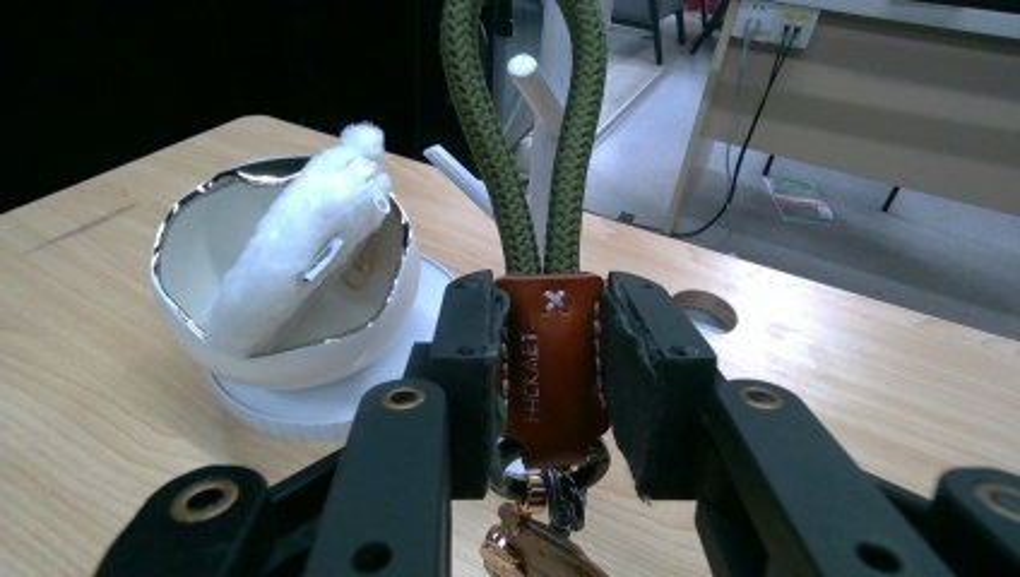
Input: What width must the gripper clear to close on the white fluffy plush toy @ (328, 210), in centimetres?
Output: Roughly 3.5 centimetres.
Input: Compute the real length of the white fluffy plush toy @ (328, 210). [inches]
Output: Estimated 4.8 inches.
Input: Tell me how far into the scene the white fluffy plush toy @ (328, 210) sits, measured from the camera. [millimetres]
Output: It's 222 millimetres away.
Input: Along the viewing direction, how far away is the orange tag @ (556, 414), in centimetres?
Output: The orange tag @ (556, 414) sits about 9.6 centimetres away.
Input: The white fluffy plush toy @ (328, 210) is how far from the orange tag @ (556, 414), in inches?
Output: I get 6.4 inches.
